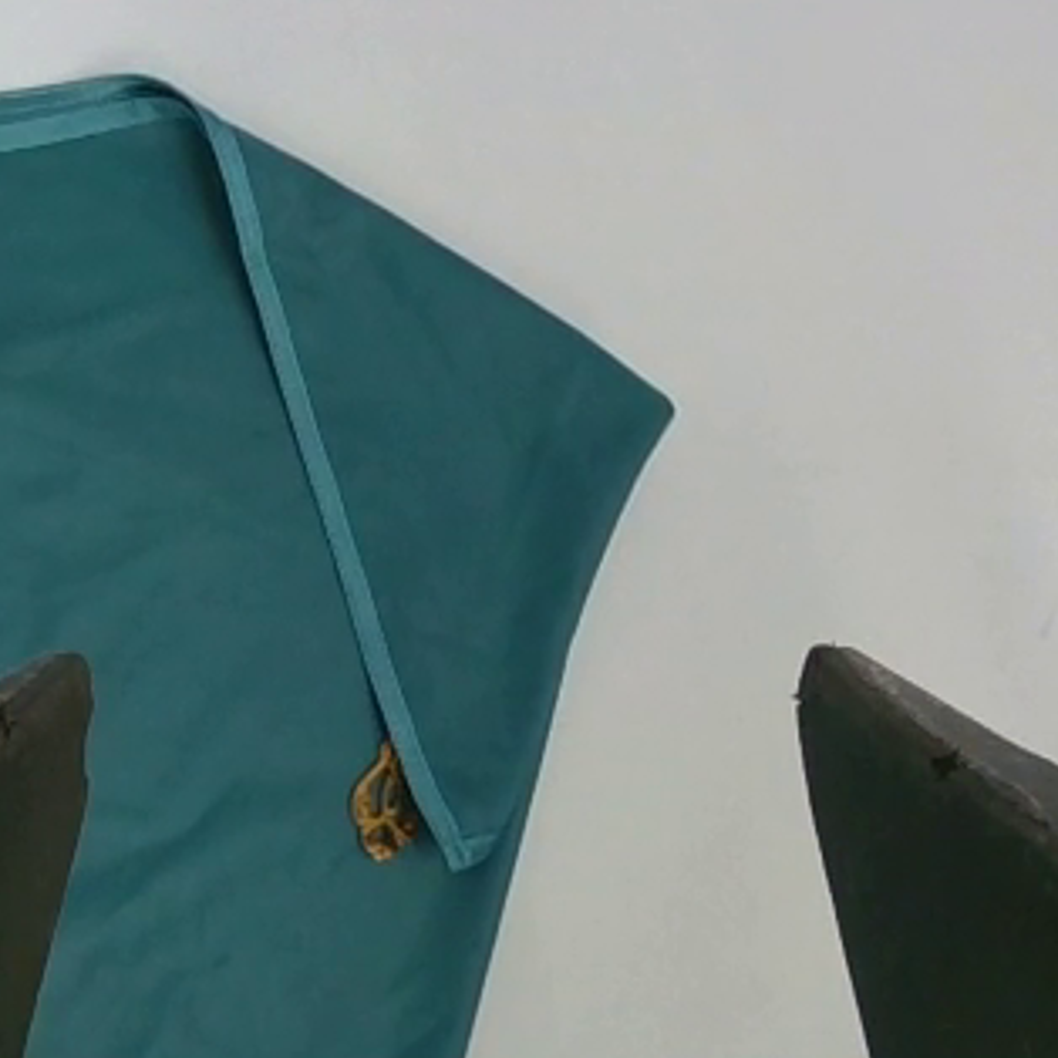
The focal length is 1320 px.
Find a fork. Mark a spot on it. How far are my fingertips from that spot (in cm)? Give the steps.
Where the fingertips would meet: at (439, 683), depth ≈ 14.9 cm
Fork: at (379, 803), depth ≈ 43.9 cm
Forward = object depth - fingertip depth = 43.9 - 14.9 = 29.0 cm
Right of the fingertips ≈ -2.4 cm
Down from the fingertips ≈ 7.5 cm
Distance = sqrt(forward^2 + right^2 + down^2) = sqrt(29.0^2 + (-2.4)^2 + 7.5^2) = 30.1 cm
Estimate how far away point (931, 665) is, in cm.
60.6
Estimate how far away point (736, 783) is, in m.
0.527
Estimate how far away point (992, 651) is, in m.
0.631
